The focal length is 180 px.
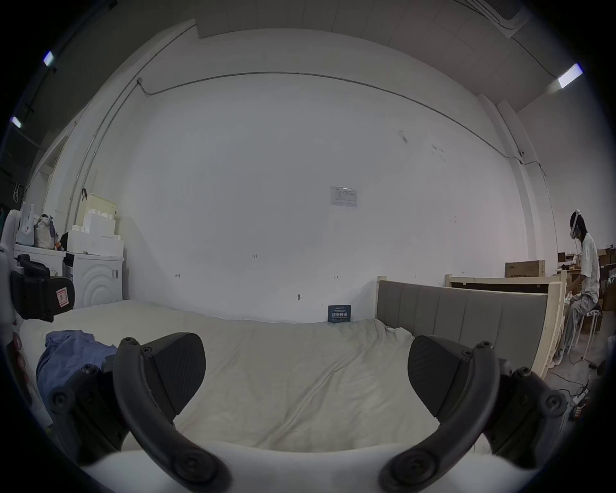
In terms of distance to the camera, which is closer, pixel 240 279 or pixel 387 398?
pixel 387 398

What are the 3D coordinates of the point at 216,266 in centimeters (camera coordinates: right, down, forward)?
(-68.0, 14.9, 123.7)

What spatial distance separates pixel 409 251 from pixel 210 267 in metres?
1.620

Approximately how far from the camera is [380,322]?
3.404 feet

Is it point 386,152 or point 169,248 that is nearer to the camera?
point 169,248

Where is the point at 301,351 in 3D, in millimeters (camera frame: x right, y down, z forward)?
(-30, 465, 721)

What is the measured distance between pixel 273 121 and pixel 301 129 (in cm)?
28.5

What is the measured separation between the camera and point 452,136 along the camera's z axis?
69.01 inches

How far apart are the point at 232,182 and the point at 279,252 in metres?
0.680

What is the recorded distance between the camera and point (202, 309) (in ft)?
3.874

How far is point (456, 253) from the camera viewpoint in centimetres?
150.1

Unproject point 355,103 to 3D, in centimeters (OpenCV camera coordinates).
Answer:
(52.4, -159.3, 157.5)

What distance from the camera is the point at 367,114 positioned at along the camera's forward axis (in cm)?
156.8

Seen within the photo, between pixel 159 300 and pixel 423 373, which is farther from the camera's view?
pixel 159 300

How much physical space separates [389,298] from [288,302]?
0.690 meters

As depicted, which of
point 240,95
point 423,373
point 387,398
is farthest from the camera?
point 240,95

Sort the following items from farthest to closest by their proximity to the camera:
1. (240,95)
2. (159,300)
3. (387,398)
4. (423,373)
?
(240,95) > (159,300) > (387,398) > (423,373)

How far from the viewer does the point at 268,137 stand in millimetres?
1399

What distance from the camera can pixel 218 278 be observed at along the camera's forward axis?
4.028 ft

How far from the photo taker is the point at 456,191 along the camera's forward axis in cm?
160.2

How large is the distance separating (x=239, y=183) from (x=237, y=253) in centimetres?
55.5

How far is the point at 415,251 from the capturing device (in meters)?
1.436

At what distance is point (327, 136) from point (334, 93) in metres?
0.737
